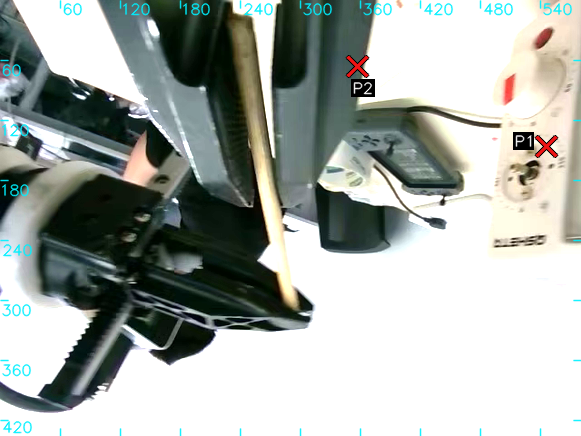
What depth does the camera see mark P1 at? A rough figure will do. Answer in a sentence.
Its depth is about 19 centimetres.
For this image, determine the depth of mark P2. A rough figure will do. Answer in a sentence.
Mark P2 sits about 6 centimetres away.
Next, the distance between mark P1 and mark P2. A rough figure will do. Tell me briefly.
Around 18 centimetres.
